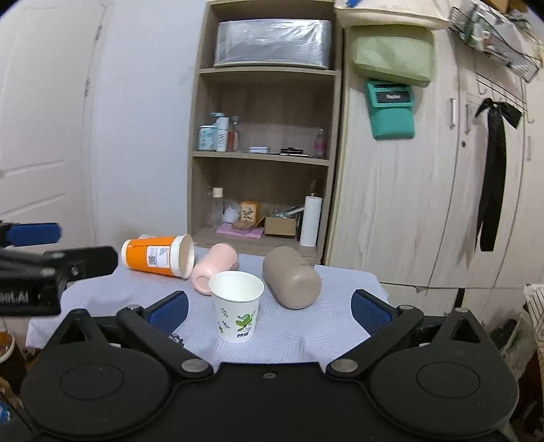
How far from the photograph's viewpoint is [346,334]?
0.351m

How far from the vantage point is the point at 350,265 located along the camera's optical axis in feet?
2.578

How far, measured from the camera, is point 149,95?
3.559 feet

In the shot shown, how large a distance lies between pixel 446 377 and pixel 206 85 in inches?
39.02

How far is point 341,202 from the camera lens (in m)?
0.731

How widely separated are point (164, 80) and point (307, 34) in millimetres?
814

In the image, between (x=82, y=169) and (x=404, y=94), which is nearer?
(x=404, y=94)

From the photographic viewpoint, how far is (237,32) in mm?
643

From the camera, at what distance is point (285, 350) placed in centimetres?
31.3

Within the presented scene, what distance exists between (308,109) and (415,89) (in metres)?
0.480

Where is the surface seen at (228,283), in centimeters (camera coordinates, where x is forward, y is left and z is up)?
(33.8, 5.7, -6.8)

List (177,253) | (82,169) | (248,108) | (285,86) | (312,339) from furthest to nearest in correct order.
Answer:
(82,169), (248,108), (285,86), (177,253), (312,339)

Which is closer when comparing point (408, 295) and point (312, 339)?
point (312, 339)

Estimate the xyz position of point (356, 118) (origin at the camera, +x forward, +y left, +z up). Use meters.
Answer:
(0.647, -0.247, 0.333)

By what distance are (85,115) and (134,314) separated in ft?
5.148

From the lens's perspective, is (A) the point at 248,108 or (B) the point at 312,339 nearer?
(B) the point at 312,339

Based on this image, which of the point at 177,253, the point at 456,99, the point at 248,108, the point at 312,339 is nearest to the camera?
the point at 312,339

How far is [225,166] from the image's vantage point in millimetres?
1080

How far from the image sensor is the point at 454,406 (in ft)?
0.107

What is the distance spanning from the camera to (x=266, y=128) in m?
1.012

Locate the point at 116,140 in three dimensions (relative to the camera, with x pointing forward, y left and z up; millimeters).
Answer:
(1175, 880, 529)

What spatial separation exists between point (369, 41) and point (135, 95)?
1.189 meters

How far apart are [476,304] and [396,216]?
59.0cm
